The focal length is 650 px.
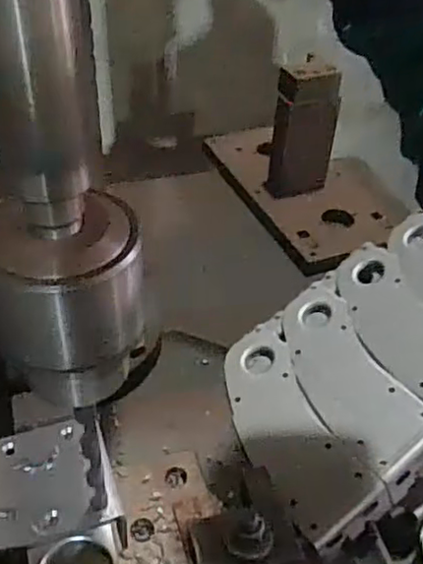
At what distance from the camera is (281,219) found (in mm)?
765

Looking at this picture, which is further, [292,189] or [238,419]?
[292,189]

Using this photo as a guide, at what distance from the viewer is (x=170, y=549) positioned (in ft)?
1.281

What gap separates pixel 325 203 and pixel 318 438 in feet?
1.334

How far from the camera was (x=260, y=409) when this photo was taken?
0.489m

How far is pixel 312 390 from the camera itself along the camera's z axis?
1.601 ft

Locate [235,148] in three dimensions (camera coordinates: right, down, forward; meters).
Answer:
(0.033, -0.184, 0.894)

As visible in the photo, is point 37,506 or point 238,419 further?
point 238,419

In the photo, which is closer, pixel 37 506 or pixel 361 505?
pixel 37 506

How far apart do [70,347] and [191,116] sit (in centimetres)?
110.6

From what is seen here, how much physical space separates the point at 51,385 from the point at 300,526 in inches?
10.35

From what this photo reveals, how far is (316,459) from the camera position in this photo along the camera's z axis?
0.450m

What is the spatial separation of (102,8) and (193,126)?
0.283 meters

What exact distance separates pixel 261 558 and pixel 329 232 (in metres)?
0.465

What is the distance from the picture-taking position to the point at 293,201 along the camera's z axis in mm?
800

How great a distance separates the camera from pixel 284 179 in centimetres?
79.1

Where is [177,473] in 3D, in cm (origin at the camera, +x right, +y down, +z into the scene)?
(-2.3, 12.8, 43.2)

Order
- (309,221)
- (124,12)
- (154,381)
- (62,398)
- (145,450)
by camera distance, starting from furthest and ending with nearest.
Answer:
(124,12)
(309,221)
(154,381)
(145,450)
(62,398)

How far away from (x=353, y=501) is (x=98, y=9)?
3.036 feet

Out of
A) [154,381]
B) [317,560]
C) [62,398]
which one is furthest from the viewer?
[154,381]

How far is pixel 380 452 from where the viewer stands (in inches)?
17.18

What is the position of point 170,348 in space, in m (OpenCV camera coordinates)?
(-0.036, 0.059, 0.574)

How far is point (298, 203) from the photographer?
798 millimetres
